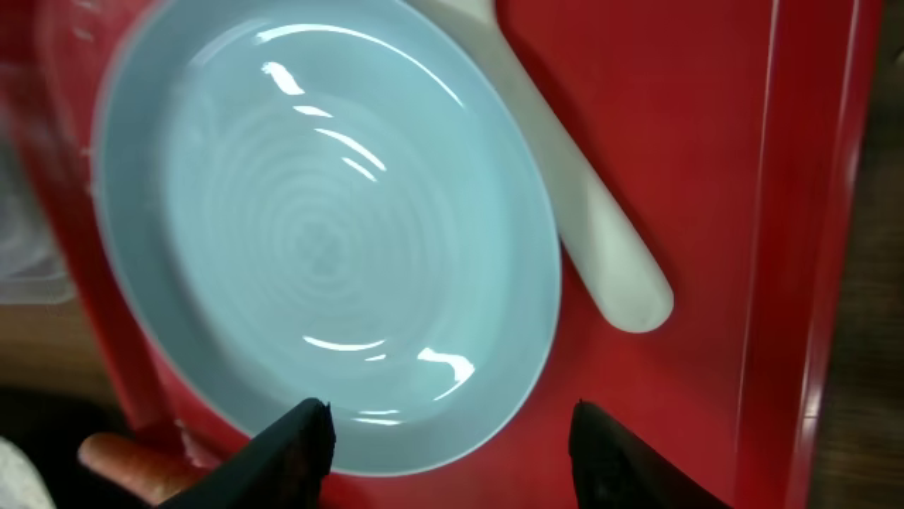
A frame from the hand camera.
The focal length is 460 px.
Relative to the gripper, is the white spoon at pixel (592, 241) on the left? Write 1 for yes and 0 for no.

0

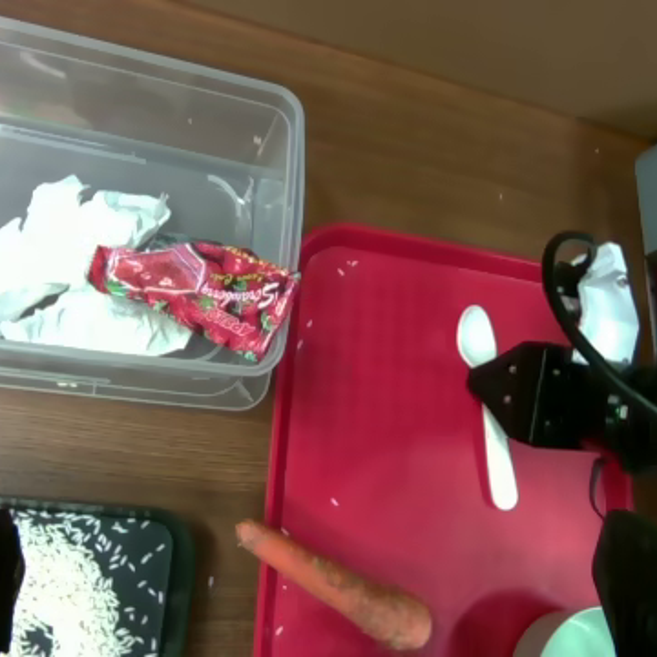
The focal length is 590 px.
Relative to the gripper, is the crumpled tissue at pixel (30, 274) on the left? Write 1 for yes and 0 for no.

1

